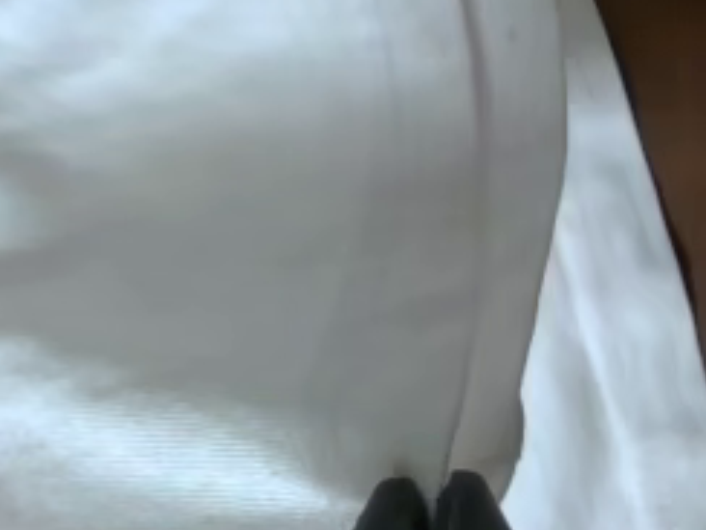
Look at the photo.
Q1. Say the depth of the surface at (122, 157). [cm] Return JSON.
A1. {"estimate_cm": 20.1}

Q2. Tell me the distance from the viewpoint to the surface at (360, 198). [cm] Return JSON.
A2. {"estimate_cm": 18.5}

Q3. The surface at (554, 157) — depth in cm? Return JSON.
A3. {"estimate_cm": 17.2}

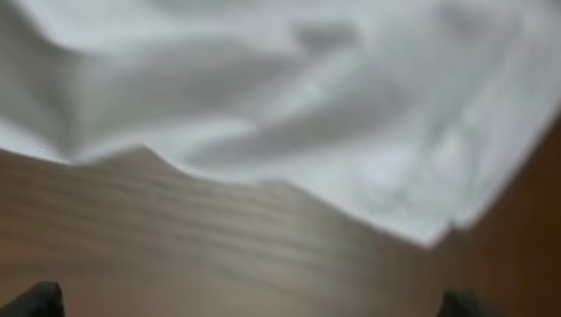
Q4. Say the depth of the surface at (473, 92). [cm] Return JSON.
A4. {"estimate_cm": 17.8}

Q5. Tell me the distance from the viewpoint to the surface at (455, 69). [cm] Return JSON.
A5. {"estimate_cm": 17.5}

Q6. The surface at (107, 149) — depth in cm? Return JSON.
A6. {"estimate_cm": 20.8}

